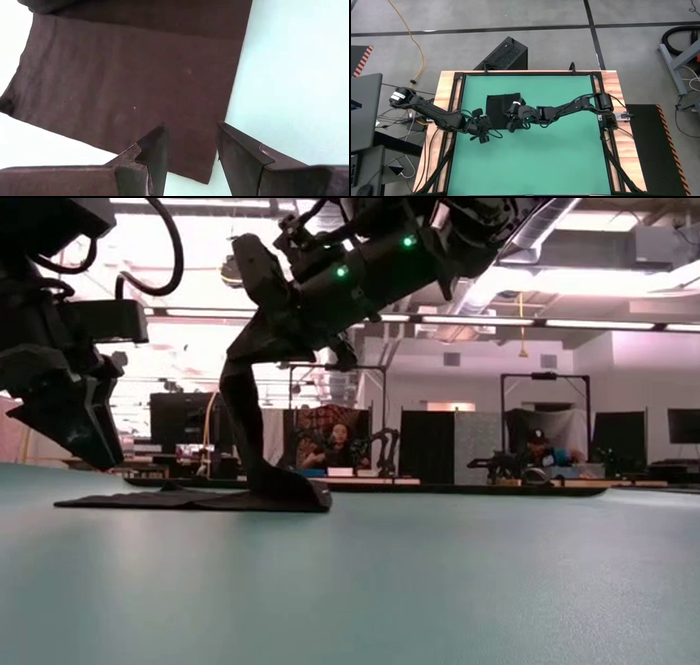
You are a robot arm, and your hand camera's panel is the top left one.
1. For the hand to aim right at the flat cloth @ (136, 86), up or down according to its camera?
up
2. how far forward must the claw go to be level with the flat cloth @ (136, 86)
Answer in millimetres.
60
3. Say whether the arm needs to shift left or right to align with the flat cloth @ (136, 86).
left
